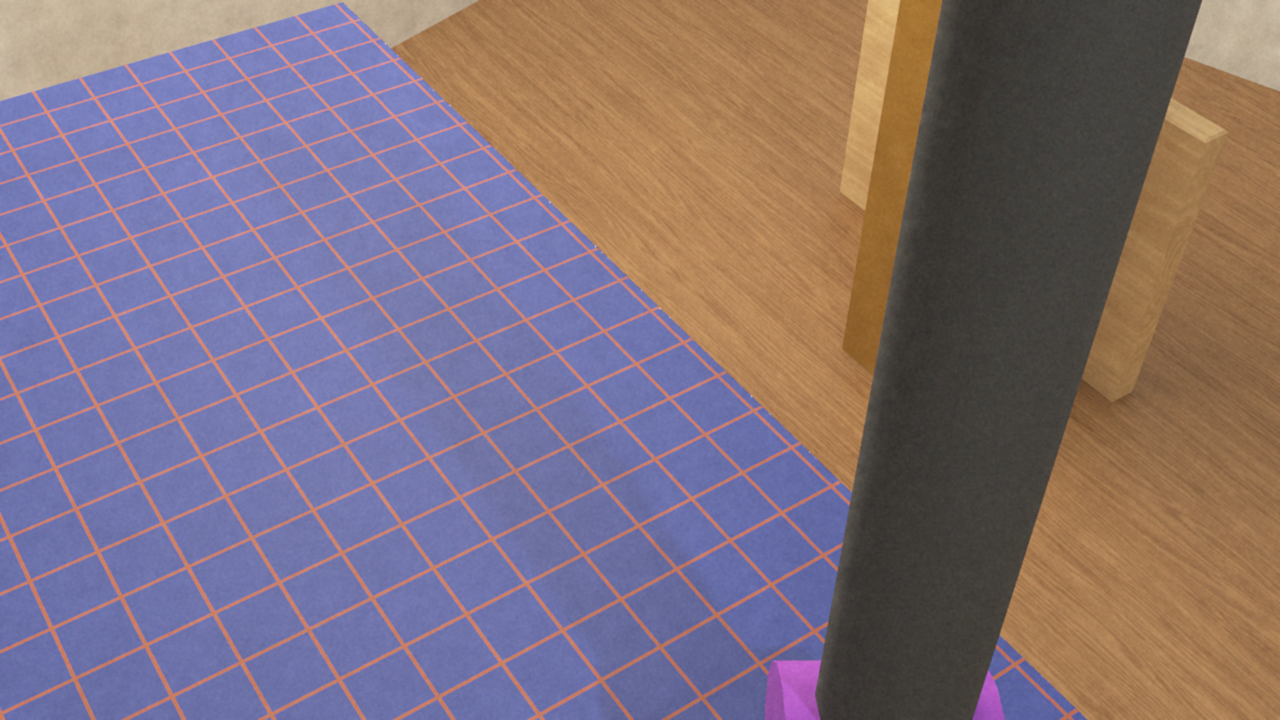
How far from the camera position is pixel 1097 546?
6.757 feet

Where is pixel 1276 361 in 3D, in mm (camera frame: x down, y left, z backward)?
(3, -1074, -2363)

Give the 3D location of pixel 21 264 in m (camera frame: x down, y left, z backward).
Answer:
(-0.072, 0.467, -1.056)

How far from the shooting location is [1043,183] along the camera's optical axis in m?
0.38

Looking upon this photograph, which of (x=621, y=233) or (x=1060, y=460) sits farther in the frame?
(x=621, y=233)

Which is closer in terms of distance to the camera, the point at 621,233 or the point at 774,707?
the point at 774,707

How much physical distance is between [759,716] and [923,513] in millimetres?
348

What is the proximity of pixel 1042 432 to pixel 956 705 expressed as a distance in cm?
15.0

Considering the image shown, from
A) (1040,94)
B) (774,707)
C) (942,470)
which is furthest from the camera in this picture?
(774,707)

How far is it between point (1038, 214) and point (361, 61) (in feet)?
3.25

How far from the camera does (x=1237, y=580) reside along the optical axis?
2.02 m

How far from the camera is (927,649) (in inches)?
20.32

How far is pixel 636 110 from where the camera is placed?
2.87 m

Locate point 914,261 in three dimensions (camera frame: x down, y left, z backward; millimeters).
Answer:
(-30, -82, -421)

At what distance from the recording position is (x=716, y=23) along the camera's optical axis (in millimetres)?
3137

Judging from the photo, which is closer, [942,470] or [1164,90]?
[1164,90]

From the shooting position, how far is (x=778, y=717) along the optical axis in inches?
24.09

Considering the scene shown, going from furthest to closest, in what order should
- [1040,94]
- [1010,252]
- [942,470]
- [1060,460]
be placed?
[1060,460]
[942,470]
[1010,252]
[1040,94]

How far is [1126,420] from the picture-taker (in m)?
2.25

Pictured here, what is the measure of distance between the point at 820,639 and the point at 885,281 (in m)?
1.41

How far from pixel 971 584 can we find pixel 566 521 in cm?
42.8

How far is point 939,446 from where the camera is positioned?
0.45 meters

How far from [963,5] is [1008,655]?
54.2 centimetres
